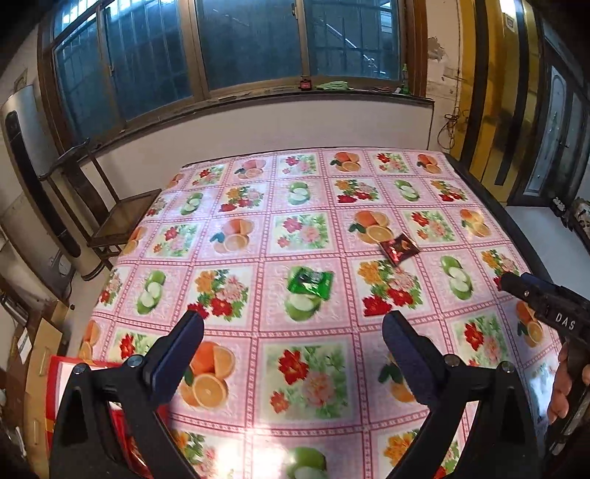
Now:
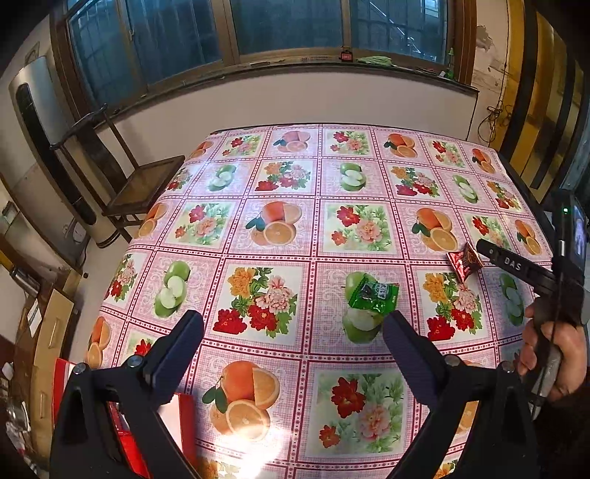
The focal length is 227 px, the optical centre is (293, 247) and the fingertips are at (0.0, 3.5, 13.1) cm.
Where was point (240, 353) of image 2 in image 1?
[204, 335]
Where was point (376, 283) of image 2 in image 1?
[312, 272]
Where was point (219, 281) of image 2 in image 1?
[188, 282]
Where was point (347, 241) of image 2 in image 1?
[290, 244]
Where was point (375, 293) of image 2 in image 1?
[310, 279]
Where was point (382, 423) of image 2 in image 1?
[327, 390]
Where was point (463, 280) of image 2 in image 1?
[397, 264]
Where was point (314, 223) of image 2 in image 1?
[264, 233]
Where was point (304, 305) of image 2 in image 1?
[253, 294]
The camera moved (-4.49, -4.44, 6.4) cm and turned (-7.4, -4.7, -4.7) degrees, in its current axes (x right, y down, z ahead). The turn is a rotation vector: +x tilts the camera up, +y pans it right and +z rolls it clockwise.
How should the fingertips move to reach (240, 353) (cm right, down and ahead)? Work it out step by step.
Match in image 1: (204, 335)
Lens distortion: significant, but it mostly cancels in the depth
Corrected for the turn = (204, 335) rotated by (7.4, 4.7, 4.7) degrees = (222, 295)
Shift in y = 295 - 353 = -58 px
Pixels from centre = 295 - 247 = 48 px
Depth = (focal length × move down - pixels from centre × move ahead) / shift = (227 × (-4.44) - 48 × 6.4) / (-58) = (-1007.88 - 307.2) / (-58) = -1315.08 / (-58) = 22.7 cm
Right of the camera ≈ -5.9 cm
Down from the camera ≈ 11.7 cm
From the fingertips = (right, down, depth) - fingertips = (-5.9, 11.7, 22.7) - (0.0, 3.5, 13.1) = (-5.9, 8.2, 9.6) cm
Would closing now pinch that exact spot? no
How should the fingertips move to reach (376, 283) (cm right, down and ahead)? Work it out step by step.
Match in image 1: (312, 272)
Lens distortion: too large to triangulate
Depth by eye ≈ 24.8 cm
Right of the camera ≈ 9.5 cm
Down from the camera ≈ 4.1 cm
From the fingertips = (right, down, depth) - fingertips = (9.5, 4.1, 24.8) - (0.0, 3.5, 13.1) = (9.5, 0.6, 11.7) cm
Would closing now pinch that exact spot? no
